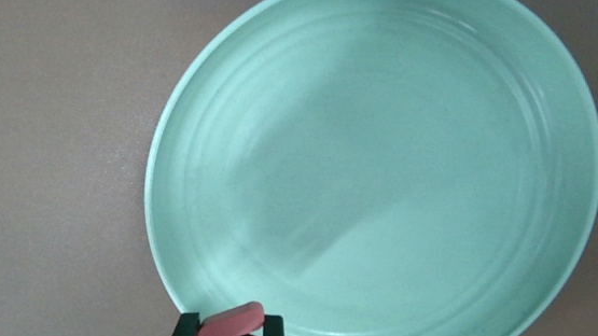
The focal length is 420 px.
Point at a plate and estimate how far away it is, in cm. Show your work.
Pixel: (372, 162)
Edge pixels: (183, 76), (575, 261)
Size in the image = sqrt((575 - 183)^2 + (261 - 76)^2) = 433 px
Real size: about 19.2 cm
Depth = focal length * real size / size in the image = 420 * 19.2 / 433 = 18.6 cm
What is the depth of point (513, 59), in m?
0.173
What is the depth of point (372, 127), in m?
0.195
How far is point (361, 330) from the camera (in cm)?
22.5
